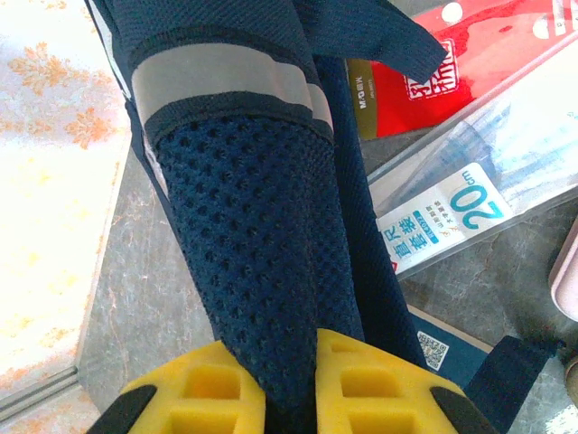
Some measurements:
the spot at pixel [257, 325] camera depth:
67 mm
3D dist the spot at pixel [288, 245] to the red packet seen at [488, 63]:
232 mm
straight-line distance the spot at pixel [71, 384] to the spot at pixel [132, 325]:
334 mm
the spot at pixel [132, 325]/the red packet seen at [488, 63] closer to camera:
The red packet seen at [488, 63]
